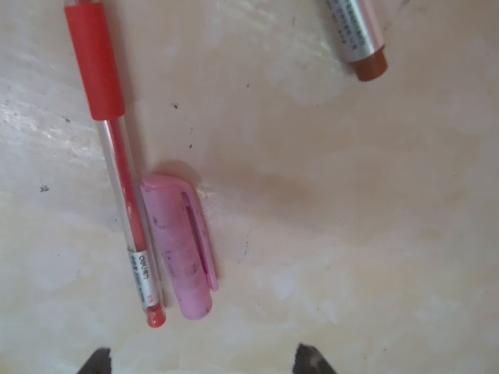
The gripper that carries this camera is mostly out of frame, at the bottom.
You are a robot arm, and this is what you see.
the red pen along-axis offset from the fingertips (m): 0.035
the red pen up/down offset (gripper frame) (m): up: 0.062
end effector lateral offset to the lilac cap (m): left: 0.006
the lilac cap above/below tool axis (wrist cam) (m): up: 0.011
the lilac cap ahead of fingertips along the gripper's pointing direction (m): 0.035
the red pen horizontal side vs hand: left
